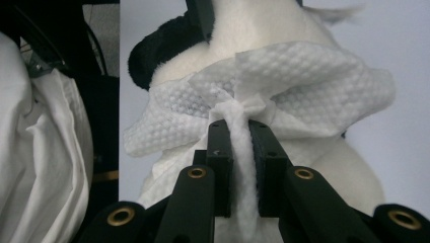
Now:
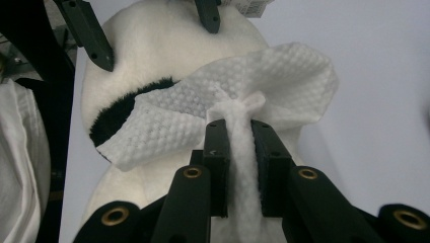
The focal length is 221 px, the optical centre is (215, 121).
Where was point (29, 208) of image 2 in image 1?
[79, 185]
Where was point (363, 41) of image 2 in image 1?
[399, 21]
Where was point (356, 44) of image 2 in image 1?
[392, 24]
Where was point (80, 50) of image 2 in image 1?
[123, 38]
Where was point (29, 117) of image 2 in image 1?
[74, 103]
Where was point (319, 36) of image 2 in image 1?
[354, 19]
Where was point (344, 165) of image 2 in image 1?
[394, 134]
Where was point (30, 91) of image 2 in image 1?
[73, 80]
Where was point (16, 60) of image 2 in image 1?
[38, 67]
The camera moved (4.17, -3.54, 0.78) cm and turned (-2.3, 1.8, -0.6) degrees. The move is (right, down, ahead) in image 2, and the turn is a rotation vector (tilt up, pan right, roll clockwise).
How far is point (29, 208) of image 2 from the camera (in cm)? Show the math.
In image 1: (79, 185)
Lens distortion: small
Without the rotation = (79, 185) rotated by (2.3, -1.8, 0.6) degrees = (70, 175)
Disparity in x = 70 - 29 = 41 px
Pixels from centre = 70 - 215 = -145 px
Depth = (focal length * move right - pixels from centre * move ahead) / disparity = (221 * 4.17 - (-145) * 0.78) / 41 = (921.57 - (-113.1)) / 41 = 1034.67 / 41 = 25.2 cm
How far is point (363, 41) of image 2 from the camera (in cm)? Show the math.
In image 1: (399, 21)
Lens distortion: small
Without the rotation = (399, 21) rotated by (2.3, -1.8, 0.6) degrees = (392, 15)
Disparity in x = 392 - 363 = 29 px
Pixels from centre = 392 - 215 = 177 px
Depth = (focal length * move right - pixels from centre * move ahead) / disparity = (221 * 4.17 - 177 * 0.78) / 29 = (921.57 - 138.06) / 29 = 783.51 / 29 = 27.0 cm
